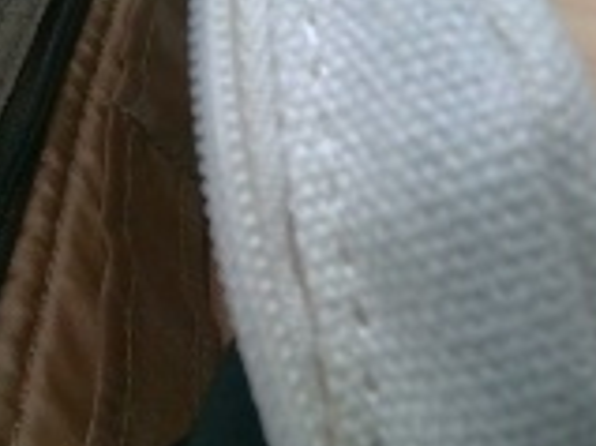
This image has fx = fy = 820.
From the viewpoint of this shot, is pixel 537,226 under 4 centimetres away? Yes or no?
No
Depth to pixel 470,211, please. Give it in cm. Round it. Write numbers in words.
Six centimetres
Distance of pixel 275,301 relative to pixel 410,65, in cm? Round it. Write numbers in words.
Two centimetres
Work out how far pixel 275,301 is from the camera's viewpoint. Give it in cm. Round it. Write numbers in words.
Six centimetres
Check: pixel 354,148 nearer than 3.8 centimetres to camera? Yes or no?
No
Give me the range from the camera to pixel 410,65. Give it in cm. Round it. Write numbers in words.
Seven centimetres
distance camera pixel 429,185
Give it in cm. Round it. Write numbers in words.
Six centimetres
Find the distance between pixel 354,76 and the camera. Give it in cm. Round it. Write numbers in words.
Seven centimetres
